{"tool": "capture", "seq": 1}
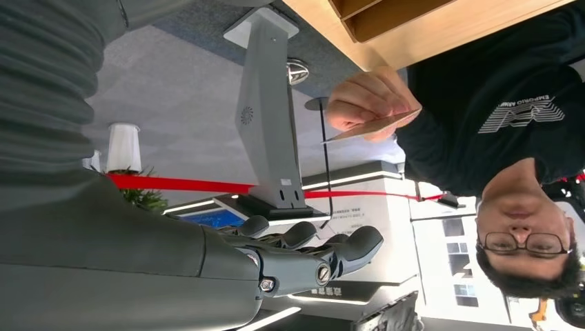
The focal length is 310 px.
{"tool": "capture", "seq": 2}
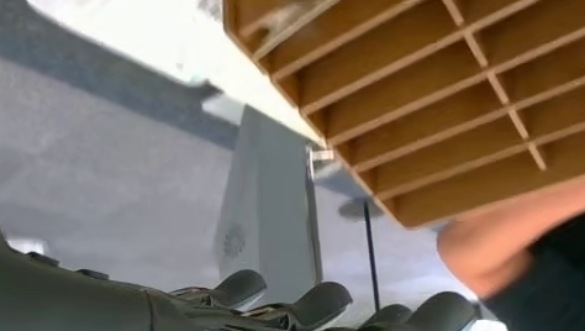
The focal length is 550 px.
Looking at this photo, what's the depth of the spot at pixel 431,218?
339 mm
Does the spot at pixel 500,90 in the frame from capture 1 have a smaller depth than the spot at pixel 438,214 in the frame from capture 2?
No
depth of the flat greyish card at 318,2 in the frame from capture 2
231 mm
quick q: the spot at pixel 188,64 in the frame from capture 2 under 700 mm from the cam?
Yes
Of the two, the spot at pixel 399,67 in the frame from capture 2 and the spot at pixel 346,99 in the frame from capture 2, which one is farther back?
The spot at pixel 346,99 in the frame from capture 2
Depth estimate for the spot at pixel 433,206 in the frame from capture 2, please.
339 mm
